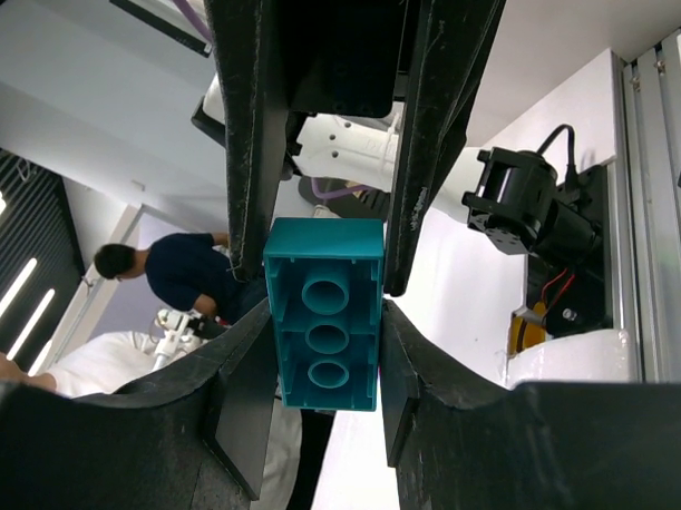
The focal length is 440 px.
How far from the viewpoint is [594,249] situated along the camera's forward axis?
0.445 metres

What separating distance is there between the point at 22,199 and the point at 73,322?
89.7 cm

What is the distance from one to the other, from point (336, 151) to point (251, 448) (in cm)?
37.8

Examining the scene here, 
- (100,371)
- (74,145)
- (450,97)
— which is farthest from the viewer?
(74,145)

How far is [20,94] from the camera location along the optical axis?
101.62 inches

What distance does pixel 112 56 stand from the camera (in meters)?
2.624

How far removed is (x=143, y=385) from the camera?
75 millimetres

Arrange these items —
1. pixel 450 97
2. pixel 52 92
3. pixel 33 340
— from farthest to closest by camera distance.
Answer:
1. pixel 33 340
2. pixel 52 92
3. pixel 450 97

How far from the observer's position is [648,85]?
0.509 meters

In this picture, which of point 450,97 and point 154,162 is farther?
point 154,162

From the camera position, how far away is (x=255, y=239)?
11.5cm

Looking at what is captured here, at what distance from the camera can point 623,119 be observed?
0.511 metres

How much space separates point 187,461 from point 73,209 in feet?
12.708

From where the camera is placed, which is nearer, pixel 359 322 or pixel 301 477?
pixel 359 322

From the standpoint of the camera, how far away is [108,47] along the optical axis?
8.588ft

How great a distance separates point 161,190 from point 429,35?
3158mm

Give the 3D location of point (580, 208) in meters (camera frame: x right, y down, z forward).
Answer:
(0.272, -0.053, 0.490)

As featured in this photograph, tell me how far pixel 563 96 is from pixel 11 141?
347.9 centimetres

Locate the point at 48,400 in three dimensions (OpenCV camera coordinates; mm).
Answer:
(-26, 13, 39)

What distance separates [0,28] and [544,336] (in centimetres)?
333.3

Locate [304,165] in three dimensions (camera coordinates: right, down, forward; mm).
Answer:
(-38, -96, 466)

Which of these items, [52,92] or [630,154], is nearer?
[630,154]

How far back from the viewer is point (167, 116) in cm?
270.6
